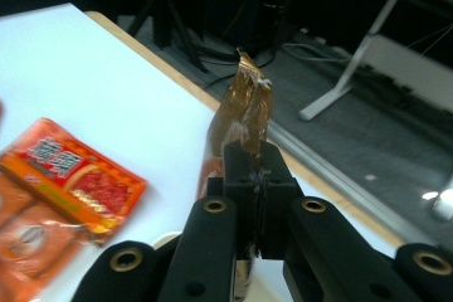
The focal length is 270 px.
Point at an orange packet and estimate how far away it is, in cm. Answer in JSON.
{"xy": [77, 180], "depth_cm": 33.2}
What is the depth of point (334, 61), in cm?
184.7
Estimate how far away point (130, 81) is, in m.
0.48
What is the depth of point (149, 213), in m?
0.33
